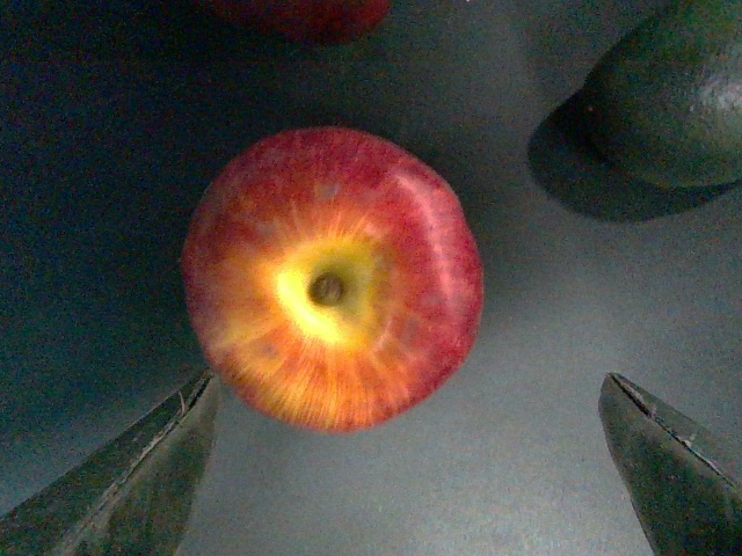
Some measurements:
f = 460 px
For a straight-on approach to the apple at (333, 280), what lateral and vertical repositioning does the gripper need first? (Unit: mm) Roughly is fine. left: 16 millimetres; up: 20 millimetres
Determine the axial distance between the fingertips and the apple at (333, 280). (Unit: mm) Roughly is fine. ~12 millimetres
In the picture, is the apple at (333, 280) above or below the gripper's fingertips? above
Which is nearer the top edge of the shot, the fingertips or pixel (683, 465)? the fingertips
